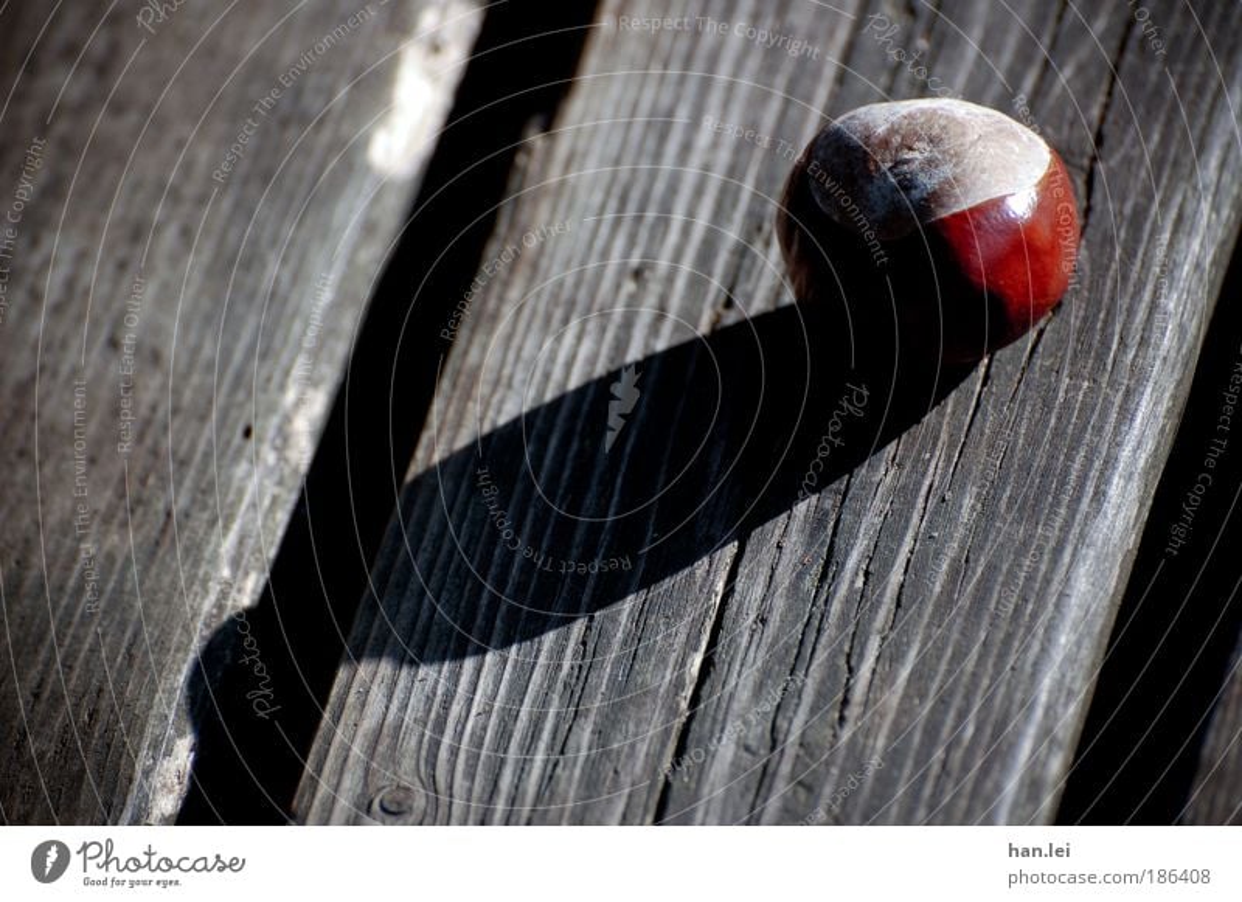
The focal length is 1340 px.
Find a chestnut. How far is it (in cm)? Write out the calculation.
Pixel: (932, 222)
Opposite edges: (786, 191), (1075, 256)
Span in the image = √((1075 − 786)² + (256 − 191)²) = 296 px
Physical span ≈ 3.1 cm
Distance from the camera = focal length × physical span ÷ span in the image = 1340 × 3.1 ÷ 296 = 14.0 cm
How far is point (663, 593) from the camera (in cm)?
15.2
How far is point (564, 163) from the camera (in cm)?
17.0
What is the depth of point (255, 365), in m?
0.166
